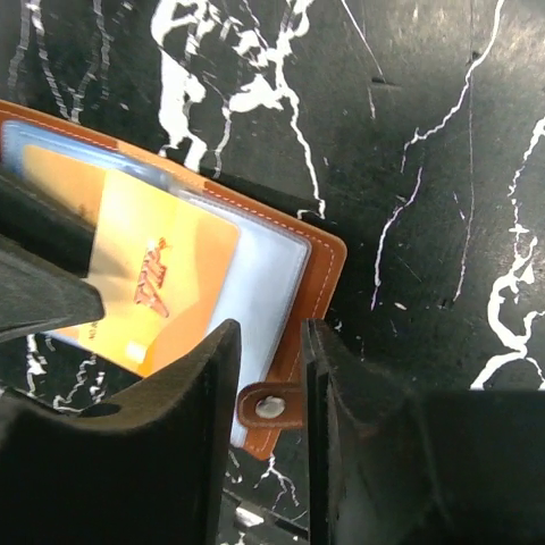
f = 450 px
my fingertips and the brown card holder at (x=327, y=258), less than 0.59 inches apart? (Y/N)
N
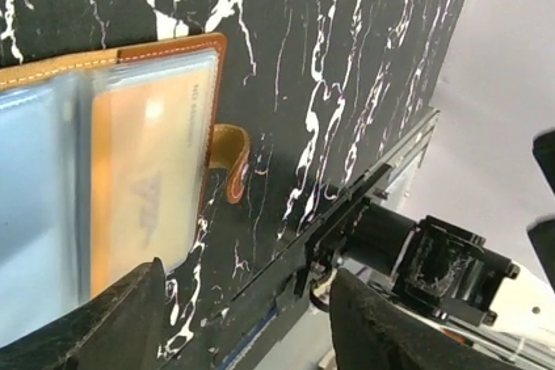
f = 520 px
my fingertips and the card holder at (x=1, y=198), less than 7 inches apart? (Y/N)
Y
